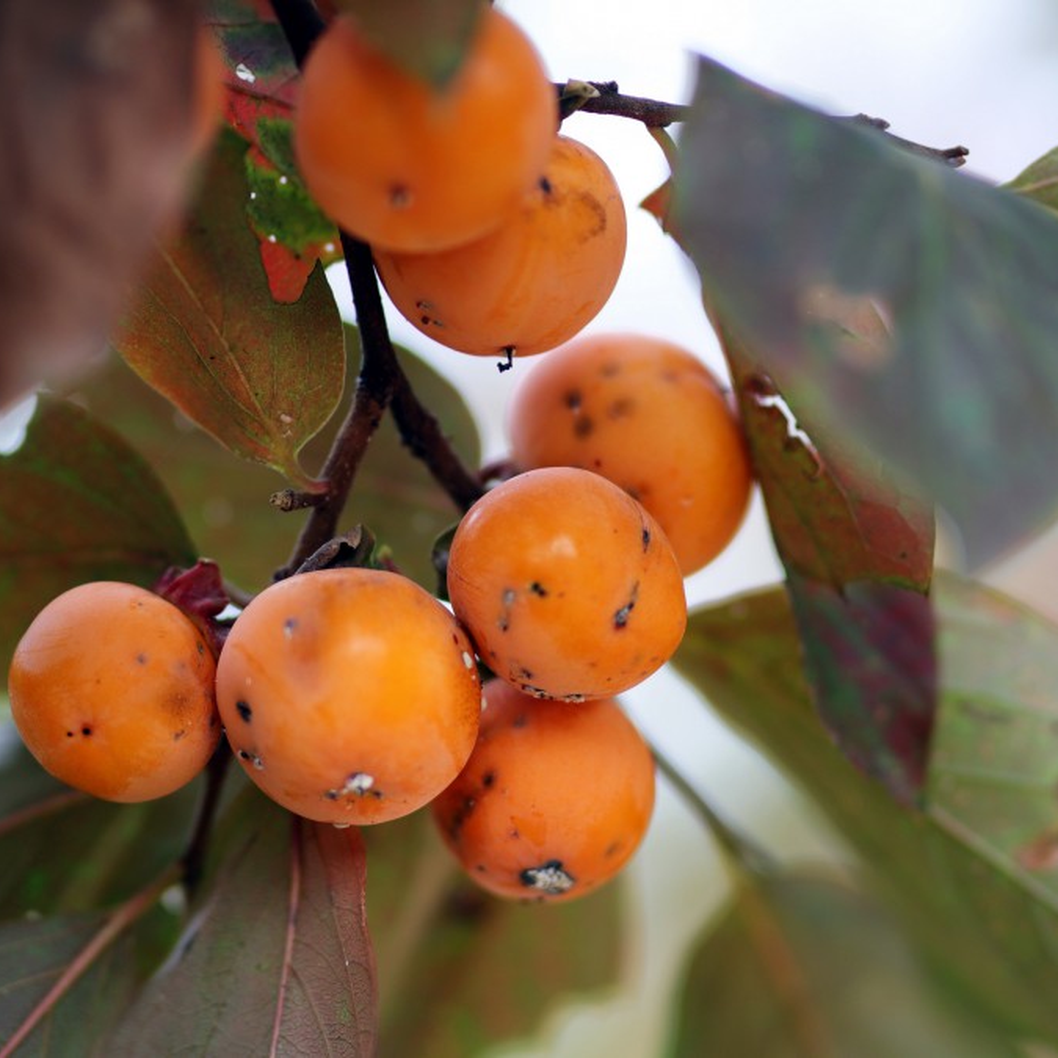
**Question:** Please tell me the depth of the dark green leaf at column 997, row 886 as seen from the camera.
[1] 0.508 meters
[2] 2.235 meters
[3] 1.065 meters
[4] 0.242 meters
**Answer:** [4]

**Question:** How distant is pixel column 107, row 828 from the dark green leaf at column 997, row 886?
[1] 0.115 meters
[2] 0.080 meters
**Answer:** [1]

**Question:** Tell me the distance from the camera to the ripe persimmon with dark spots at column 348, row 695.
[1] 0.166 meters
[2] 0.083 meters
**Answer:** [1]

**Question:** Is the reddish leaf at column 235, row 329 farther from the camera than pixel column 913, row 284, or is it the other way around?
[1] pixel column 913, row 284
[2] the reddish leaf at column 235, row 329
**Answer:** [2]

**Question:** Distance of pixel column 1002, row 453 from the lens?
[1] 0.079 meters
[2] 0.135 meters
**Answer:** [2]

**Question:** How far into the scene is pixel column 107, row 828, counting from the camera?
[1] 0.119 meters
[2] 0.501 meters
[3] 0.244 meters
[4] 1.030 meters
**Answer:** [3]

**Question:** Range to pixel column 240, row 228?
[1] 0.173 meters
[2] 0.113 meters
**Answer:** [1]

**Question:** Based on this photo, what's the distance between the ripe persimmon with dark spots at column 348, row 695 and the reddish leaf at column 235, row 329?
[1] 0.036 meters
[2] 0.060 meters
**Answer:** [1]

